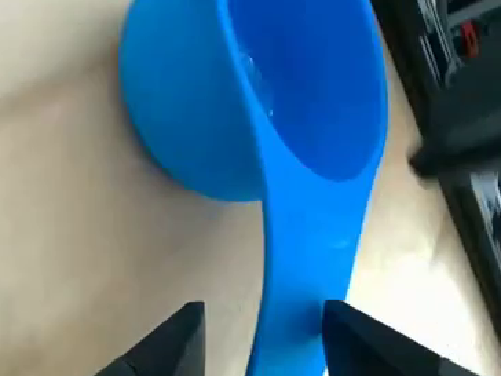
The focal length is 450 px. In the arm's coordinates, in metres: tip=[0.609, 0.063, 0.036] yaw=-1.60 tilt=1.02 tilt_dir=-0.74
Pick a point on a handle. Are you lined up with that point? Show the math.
Handle: at (297, 302)
Where the gripper would land if lowered straight down: (263, 317)
Offset right in the image ≈ -0.002 m
Offset up in the image ≈ 0.002 m
Image right, in the arm's axes = (cos(yaw), sin(yaw)) = (cos(-1.60), sin(-1.60)) = (-0.029, -1.000)
Image up, in the arm's axes = (-sin(yaw), cos(yaw)) = (1.000, -0.029)
Move = offset right × image right + offset up × image up = -0.002 × (-0.029, -1.000) + 0.002 × (1.000, -0.029) = (0.002, 0.002) m
Goal = tip + move = (0.609, 0.063) + (0.002, 0.002) = (0.611, 0.065) m
Distance to move = √(0.002² + 0.002²) = 0.003 m
Lined up (within 0.02 m)? 0.003 < 0.02, so yes
